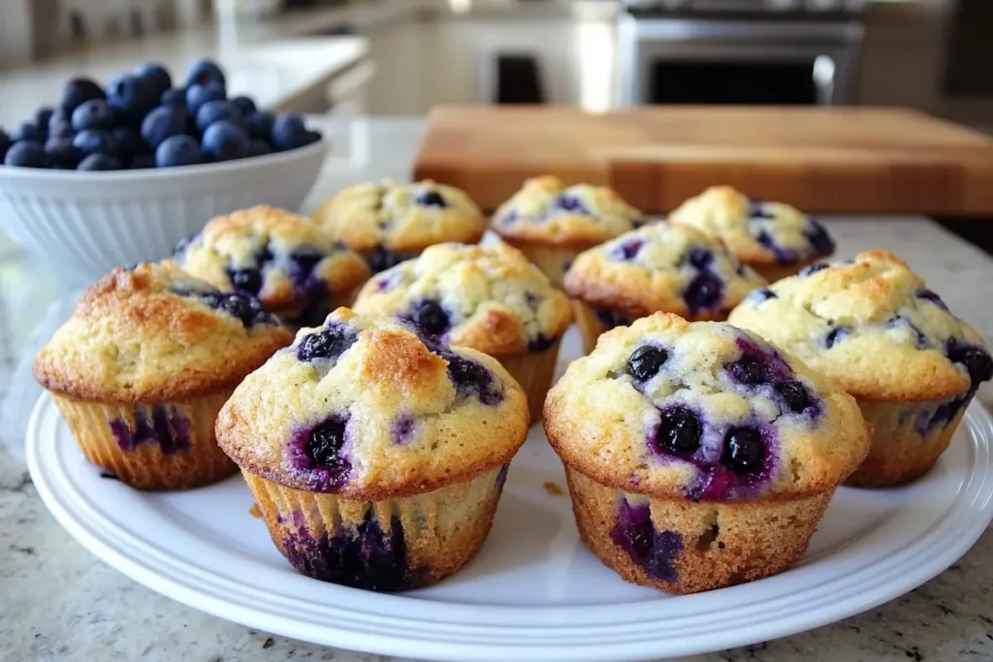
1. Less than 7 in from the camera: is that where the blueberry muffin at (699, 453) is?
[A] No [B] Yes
A
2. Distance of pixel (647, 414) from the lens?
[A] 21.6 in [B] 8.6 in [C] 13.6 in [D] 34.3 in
C
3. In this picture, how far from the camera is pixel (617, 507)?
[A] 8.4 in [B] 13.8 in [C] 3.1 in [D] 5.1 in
B
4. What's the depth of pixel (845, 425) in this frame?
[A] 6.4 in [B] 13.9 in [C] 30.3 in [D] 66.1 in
B
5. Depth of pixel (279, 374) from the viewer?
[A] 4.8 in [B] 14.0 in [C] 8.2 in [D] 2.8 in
B
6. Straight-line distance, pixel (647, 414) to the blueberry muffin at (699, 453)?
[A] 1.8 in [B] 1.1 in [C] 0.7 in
C
